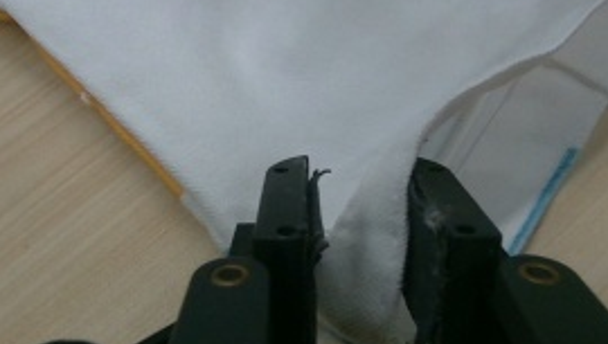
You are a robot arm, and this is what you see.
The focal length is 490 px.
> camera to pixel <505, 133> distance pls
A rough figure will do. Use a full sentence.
The camera is separated from pixel <505, 133> by 13 cm.
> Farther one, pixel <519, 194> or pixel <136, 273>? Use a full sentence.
Of pixel <519, 194> and pixel <136, 273>, the one with the larger depth is pixel <136, 273>.
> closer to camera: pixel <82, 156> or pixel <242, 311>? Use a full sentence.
The nearer to the camera, of pixel <82, 156> and pixel <242, 311>, is pixel <242, 311>.
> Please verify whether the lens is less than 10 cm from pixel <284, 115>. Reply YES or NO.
NO
